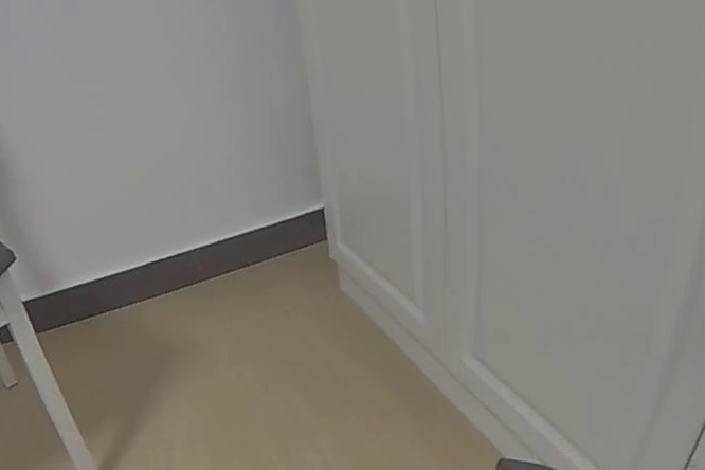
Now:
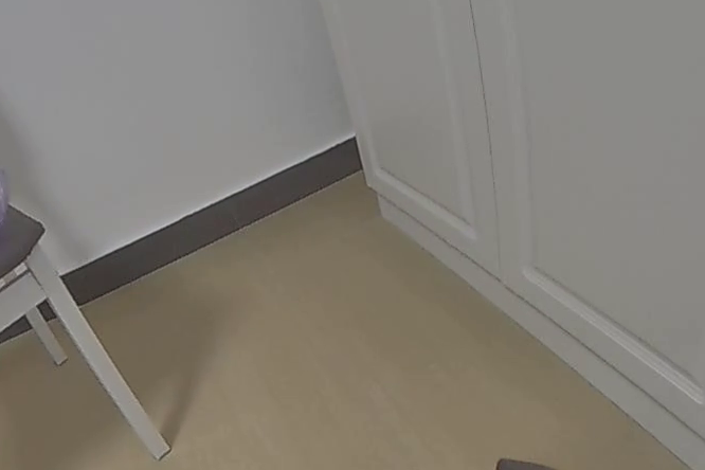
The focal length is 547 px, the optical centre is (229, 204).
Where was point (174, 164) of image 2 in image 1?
[147, 210]
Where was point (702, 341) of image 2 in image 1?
[619, 441]
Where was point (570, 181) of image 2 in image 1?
[512, 279]
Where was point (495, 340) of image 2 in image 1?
[431, 419]
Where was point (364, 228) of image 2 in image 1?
[321, 297]
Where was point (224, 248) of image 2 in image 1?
[185, 297]
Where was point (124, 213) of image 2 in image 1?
[93, 250]
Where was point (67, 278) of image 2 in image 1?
[29, 305]
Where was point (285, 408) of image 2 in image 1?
[221, 459]
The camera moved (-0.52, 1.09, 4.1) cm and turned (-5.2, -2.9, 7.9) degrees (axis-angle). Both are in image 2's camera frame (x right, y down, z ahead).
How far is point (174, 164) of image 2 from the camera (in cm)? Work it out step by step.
Match in image 1: (147, 210)
Lens distortion: small
Corrected for the turn = (147, 210) rotated by (5.2, 2.9, -7.9) degrees = (173, 170)
Parallax in y = 170 - 164 = 6 px, too small to triangulate
Depth by eye ≈ 117.9 cm
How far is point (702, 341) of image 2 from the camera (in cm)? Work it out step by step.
Match in image 1: (619, 441)
Lens distortion: too large to triangulate
Depth by eye ≈ 41.4 cm
